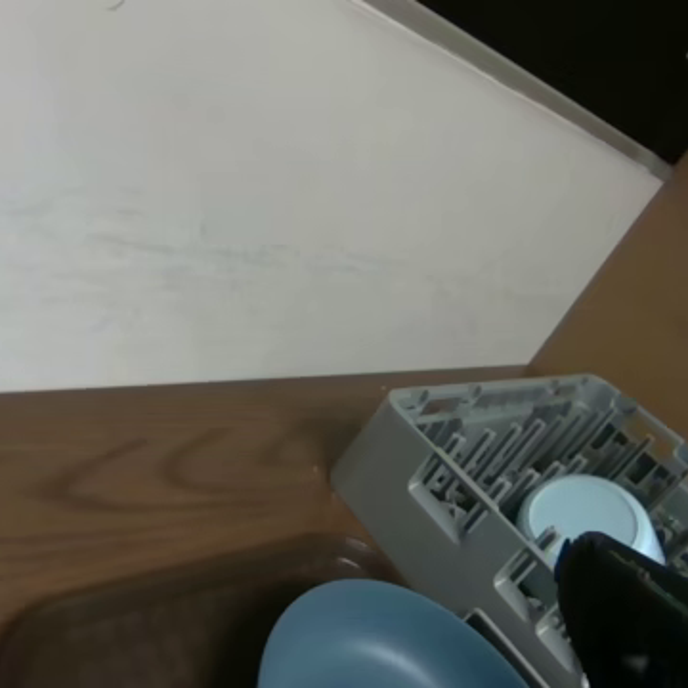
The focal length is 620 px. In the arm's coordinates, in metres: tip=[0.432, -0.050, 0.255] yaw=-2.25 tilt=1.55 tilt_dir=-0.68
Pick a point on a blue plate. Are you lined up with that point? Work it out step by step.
Blue plate: at (365, 637)
Spot straight below the gripper: below the picture
Error right in the picture: about 0.170 m
Error up in the picture: about 0.205 m
Picture right, in the arm's axes = (cos(yaw), sin(yaw)) = (cos(-2.25), sin(-2.25)) = (-0.628, -0.778)
Picture up, in the arm's axes = (-sin(yaw), cos(yaw)) = (0.778, -0.628)
Move = error right * picture right + error up * picture up = 0.170 * (-0.628, -0.778) + 0.205 * (0.778, -0.628) = (0.053, -0.261) m
Target = tip + move = (0.432, -0.050) + (0.053, -0.261) = (0.485, -0.311) m
Distance to move = sqrt(0.053^2 + (-0.261)^2) = 0.266 m
Lined up (within 0.02 m)? 0.266 >= 0.02, so no
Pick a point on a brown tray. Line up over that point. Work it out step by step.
Brown tray: at (165, 629)
Spot straight below the gripper: below the picture
Error right in the picture: about 0.042 m
Error up in the picture: about 0.187 m
Picture right, in the arm's axes = (cos(yaw), sin(yaw)) = (cos(-2.25), sin(-2.25)) = (-0.628, -0.778)
Picture up, in the arm's axes = (-sin(yaw), cos(yaw)) = (0.778, -0.628)
Move = error right * picture right + error up * picture up = 0.042 * (-0.628, -0.778) + 0.187 * (0.778, -0.628) = (0.119, -0.150) m
Target = tip + move = (0.432, -0.050) + (0.119, -0.150) = (0.551, -0.200) m
Distance to move = sqrt(0.119^2 + (-0.150)^2) = 0.191 m
Lined up already (within 0.02 m)? 0.191 >= 0.02, so no
